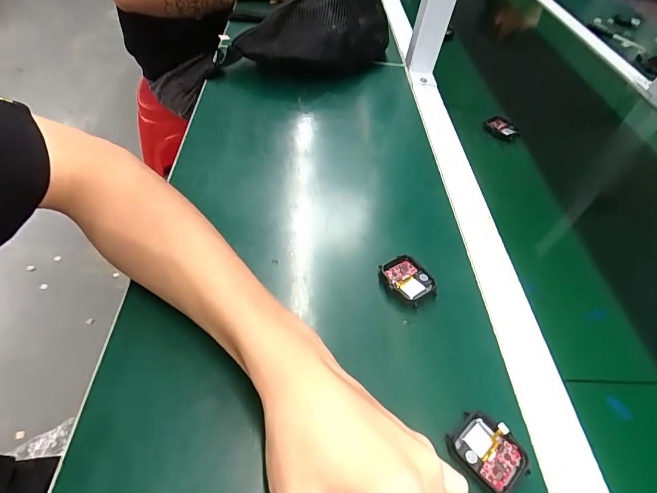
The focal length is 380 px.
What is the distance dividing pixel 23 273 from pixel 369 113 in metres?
1.208

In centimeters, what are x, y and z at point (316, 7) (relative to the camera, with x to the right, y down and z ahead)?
(-1.7, -32.9, 52.9)

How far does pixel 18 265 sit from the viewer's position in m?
1.193

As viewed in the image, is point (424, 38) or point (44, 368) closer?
point (424, 38)

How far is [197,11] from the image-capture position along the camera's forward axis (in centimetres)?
80.5

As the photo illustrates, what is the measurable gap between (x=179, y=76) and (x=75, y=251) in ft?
2.700

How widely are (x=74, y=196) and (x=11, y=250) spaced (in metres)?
1.218

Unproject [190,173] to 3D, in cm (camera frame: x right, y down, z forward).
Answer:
(-14.4, -7.6, 40.3)

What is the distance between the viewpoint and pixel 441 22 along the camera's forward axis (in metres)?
0.536

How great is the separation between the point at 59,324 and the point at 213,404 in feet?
3.447

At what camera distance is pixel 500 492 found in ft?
0.770

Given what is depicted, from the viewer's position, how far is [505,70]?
119.8cm

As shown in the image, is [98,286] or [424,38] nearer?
[424,38]

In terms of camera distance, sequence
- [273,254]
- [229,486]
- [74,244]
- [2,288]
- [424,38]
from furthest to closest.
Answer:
[74,244], [2,288], [424,38], [273,254], [229,486]

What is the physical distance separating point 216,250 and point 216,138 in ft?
0.737

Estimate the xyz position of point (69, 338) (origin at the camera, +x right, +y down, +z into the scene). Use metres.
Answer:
(-0.706, 0.251, 1.048)

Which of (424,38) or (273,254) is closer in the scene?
(273,254)

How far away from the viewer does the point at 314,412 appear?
20.7 centimetres

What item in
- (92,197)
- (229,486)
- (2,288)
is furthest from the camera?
(2,288)

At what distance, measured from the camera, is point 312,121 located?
1.671 feet

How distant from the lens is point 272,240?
369 mm

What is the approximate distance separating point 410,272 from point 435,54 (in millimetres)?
398

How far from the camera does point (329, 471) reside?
184 millimetres
